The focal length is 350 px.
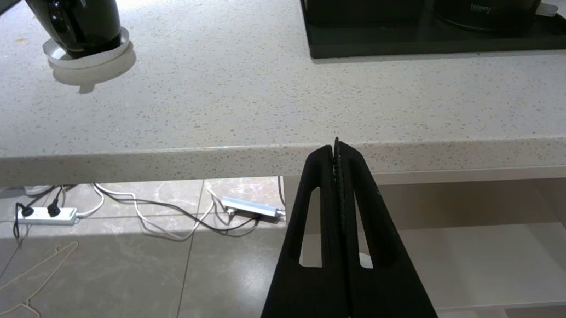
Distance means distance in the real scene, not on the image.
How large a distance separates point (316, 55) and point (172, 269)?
1.07 metres

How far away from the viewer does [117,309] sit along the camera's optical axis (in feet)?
3.85

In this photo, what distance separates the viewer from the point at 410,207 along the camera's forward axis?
0.71 m

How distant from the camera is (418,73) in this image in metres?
0.39

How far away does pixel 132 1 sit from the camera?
55.7 cm

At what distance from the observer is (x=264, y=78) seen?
1.291ft

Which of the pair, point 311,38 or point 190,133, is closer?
point 190,133

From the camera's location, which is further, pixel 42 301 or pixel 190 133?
pixel 42 301

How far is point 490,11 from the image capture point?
17.24 inches

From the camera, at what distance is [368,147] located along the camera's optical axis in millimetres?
310

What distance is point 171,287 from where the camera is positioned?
3.980 feet

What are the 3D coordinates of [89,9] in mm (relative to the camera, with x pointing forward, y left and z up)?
(398, 209, 162)

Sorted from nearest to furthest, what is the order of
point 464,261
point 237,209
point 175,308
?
point 464,261 → point 175,308 → point 237,209

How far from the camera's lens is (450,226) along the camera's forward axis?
2.197 feet

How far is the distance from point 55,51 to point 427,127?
0.44m

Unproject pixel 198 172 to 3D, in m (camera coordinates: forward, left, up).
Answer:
(0.319, 0.075, -0.012)

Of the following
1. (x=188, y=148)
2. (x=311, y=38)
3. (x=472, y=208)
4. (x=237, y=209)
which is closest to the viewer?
(x=188, y=148)

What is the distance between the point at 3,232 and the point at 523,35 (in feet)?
5.63

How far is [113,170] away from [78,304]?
1124 millimetres

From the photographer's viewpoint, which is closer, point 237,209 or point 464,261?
point 464,261

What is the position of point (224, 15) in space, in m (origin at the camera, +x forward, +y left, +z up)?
(0.510, 0.082, 0.203)

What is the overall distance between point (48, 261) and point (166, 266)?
42.3cm

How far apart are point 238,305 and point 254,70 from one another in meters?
0.97
